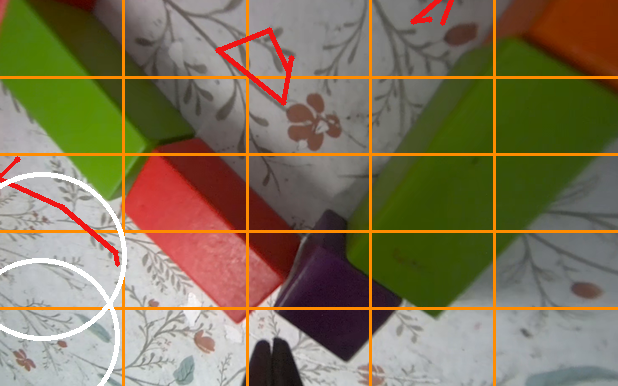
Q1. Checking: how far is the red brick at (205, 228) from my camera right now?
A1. 89 mm

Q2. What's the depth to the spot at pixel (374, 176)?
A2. 105 mm

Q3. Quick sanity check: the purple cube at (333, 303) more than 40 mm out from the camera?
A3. yes

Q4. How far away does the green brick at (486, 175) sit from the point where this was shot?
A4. 72 mm

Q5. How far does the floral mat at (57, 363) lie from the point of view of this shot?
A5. 167 mm

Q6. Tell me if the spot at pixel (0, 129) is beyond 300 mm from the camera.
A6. no

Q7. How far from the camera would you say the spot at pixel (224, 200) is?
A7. 93 mm

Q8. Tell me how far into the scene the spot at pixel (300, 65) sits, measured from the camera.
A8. 99 mm

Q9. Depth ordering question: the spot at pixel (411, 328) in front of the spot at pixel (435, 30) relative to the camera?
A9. no

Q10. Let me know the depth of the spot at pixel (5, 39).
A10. 80 mm

